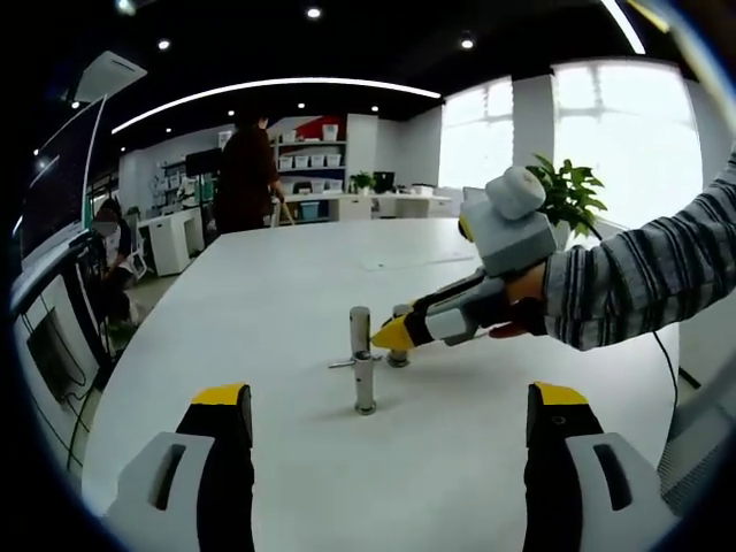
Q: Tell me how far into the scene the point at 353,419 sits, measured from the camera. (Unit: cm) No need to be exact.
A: around 18 centimetres
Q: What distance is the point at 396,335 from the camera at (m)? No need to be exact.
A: around 0.21 metres
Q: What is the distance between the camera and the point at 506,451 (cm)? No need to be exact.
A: around 14 centimetres
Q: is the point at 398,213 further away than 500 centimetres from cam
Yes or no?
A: no
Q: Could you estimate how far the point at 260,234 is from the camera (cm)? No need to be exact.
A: around 84 centimetres
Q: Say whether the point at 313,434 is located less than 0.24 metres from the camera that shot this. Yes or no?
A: yes
